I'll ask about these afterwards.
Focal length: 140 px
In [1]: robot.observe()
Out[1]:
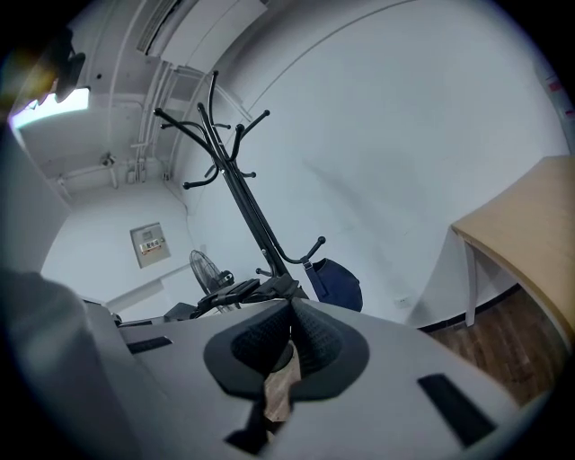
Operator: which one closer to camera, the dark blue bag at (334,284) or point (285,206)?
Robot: The dark blue bag at (334,284).
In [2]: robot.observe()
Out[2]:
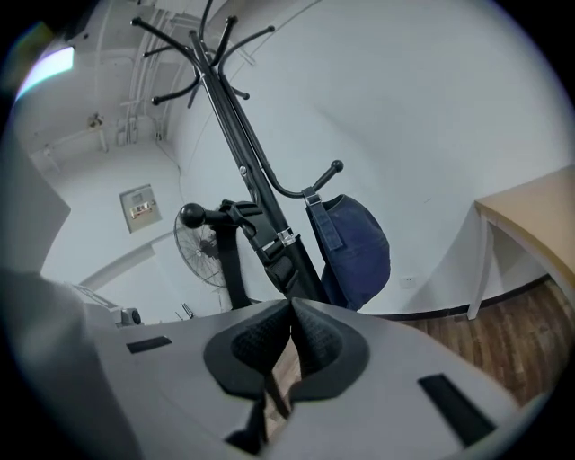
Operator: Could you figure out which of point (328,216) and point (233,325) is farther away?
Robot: Point (328,216).
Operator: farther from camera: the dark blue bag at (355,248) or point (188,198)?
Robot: Point (188,198).
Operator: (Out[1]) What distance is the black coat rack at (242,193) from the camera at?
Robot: Approximately 14.0 in.
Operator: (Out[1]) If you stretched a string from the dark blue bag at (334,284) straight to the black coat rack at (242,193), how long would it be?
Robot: Approximately 13.3 in.
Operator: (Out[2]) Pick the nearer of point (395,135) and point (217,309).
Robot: Point (395,135).
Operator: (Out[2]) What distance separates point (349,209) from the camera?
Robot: Approximately 7.7 in.
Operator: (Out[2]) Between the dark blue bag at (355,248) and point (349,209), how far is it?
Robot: Approximately 2.3 in.
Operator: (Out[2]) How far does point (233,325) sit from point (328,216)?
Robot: Approximately 6.8 in.
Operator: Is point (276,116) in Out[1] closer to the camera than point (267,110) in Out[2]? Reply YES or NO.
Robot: NO.
